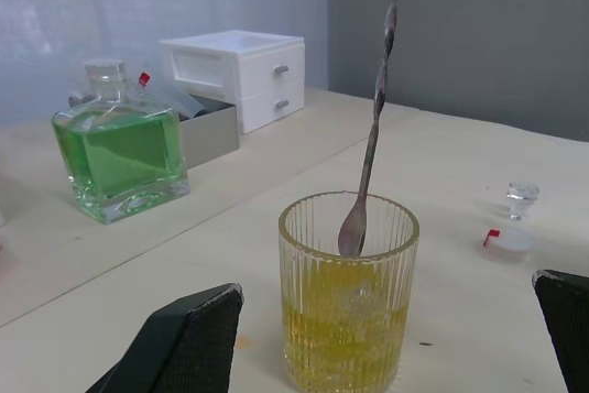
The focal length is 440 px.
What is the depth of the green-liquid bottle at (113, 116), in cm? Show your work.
Physical span ~ 13.1 cm
Edge pixels: (96, 60), (142, 210)
Span in pixels = sqrt((142 - 96)**2 + (210 - 60)**2) = 157 px
Distance from the camera = focal length * physical span / span in pixels = 440 * 13.1 / 157 = 36.7 cm
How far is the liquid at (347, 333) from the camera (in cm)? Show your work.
Physical span ~ 6.3 cm
Edge pixels: (285, 333), (403, 333)
Span in pixels = 403 - 285 = 118 px
Distance from the camera = focal length * physical span / span in pixels = 440 * 6.3 / 118 = 23.5 cm
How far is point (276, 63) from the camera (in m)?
0.599
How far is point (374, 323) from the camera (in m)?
0.210
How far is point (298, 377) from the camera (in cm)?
24.2
